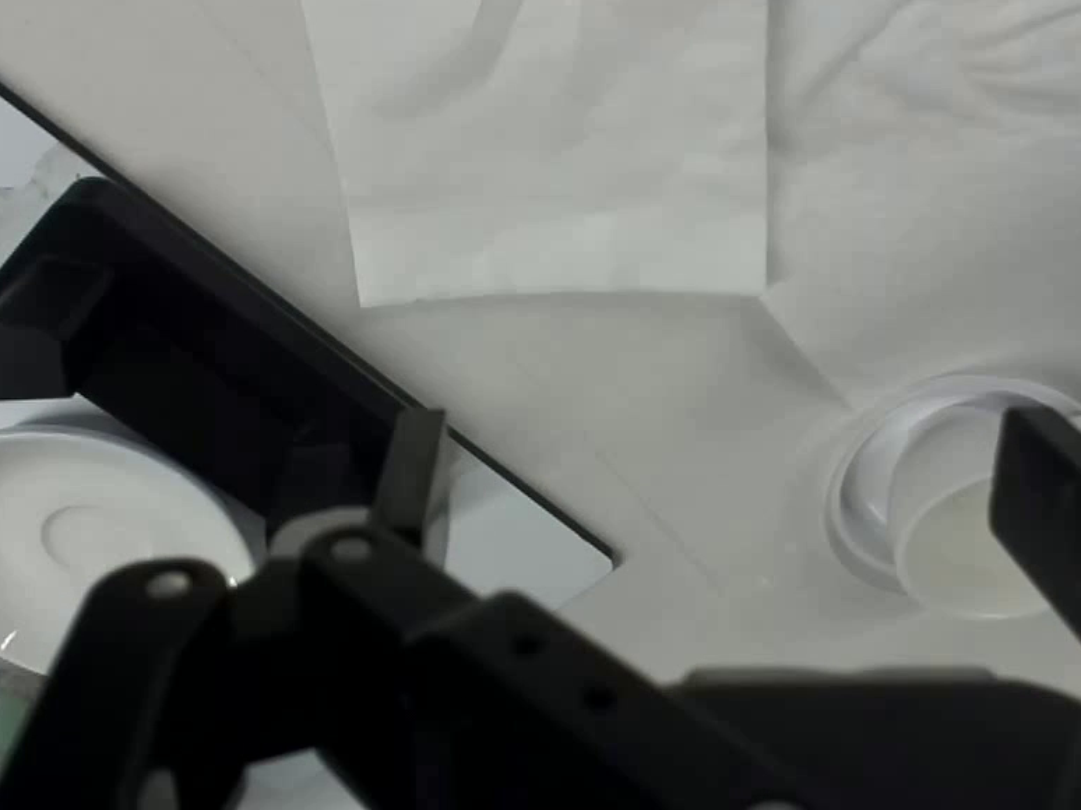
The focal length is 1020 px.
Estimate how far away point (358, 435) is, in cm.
32.4
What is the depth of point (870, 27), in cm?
26.8
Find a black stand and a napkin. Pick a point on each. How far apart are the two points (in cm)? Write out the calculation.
Black stand: at (193, 379), depth: about 31.4 cm
Napkin: at (555, 71), depth: about 27.9 cm
Offset across the image: about 14.0 cm
Depth offset = 31.4 - 27.9 = 3.5 cm
Distance = sqrt(offset across the image^2 + depth offset^2) = sqrt(14.0^2 + 3.5^2) = 14.4 cm
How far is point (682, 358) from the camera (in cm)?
32.9
